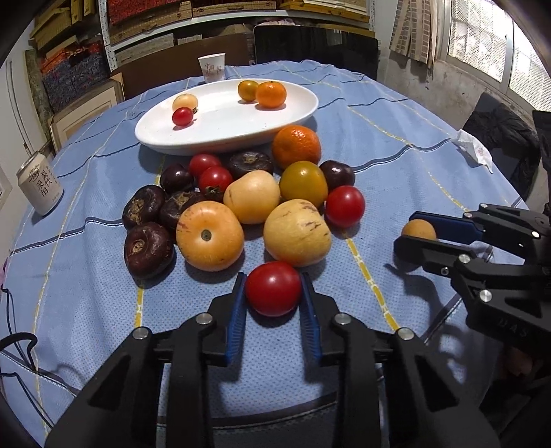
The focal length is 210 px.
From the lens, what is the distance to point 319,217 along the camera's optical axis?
118 millimetres

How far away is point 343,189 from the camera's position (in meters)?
0.144

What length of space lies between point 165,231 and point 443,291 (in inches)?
8.03

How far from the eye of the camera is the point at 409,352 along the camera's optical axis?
53 millimetres

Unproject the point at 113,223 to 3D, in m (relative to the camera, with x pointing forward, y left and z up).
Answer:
(0.163, 0.153, 0.004)

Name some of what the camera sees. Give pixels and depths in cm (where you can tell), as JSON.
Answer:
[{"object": "white oval plate", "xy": [220, 134]}, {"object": "drink can", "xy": [40, 188]}, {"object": "paper cup", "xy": [212, 68], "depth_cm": 41.2}, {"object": "crumpled tissue", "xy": [474, 150]}, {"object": "red tomato", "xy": [273, 288], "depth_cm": 10.2}]

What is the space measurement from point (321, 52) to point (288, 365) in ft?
5.242

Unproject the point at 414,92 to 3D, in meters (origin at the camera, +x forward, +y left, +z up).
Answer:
(1.075, -1.058, 1.005)

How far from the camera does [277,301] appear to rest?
0.101 metres

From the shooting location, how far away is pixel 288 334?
0.108 m

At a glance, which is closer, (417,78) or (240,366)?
(240,366)

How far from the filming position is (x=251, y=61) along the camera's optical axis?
105.9cm

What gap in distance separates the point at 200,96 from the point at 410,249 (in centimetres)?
38.6

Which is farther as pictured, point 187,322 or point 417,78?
point 417,78

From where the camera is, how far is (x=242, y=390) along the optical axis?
87 millimetres

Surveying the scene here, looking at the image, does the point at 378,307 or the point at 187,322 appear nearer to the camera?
the point at 187,322

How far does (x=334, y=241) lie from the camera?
0.485 ft

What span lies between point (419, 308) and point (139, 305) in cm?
18.8
